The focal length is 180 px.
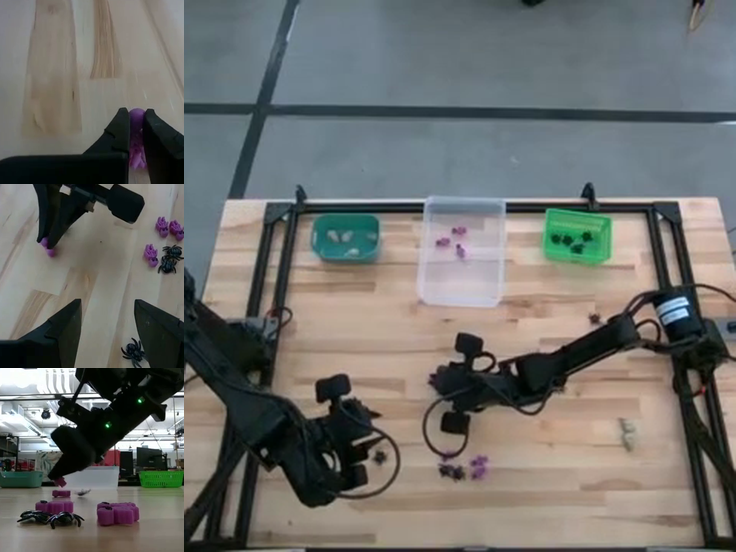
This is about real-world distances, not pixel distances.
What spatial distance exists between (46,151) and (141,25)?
170mm

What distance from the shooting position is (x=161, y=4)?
0.236m

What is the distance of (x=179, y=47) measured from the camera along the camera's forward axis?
19.3 centimetres

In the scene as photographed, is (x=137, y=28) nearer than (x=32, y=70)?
No

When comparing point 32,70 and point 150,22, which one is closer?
point 32,70

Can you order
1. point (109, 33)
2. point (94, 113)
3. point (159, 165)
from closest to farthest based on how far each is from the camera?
point (159, 165) → point (94, 113) → point (109, 33)

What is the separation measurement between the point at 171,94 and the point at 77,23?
0.127 metres

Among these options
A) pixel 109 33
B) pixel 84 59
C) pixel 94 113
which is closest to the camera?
pixel 94 113

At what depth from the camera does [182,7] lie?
237mm

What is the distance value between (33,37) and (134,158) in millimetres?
146

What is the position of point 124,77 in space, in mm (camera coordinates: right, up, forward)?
(31, 13, 166)

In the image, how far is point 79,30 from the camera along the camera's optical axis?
7.69 inches

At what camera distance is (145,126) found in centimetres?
8.9

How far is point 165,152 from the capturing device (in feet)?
0.202

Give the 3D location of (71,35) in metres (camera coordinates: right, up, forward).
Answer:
(-0.021, 0.058, 0.190)

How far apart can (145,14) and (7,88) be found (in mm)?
179

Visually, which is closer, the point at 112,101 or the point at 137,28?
the point at 112,101

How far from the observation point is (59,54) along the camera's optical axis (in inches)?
6.95

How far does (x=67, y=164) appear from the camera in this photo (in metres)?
0.036

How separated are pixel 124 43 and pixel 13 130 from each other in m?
0.132

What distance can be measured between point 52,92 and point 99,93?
0.128ft

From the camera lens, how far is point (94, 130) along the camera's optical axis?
0.139 m

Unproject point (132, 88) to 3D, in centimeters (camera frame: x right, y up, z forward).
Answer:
(3.7, 0.3, 16.0)
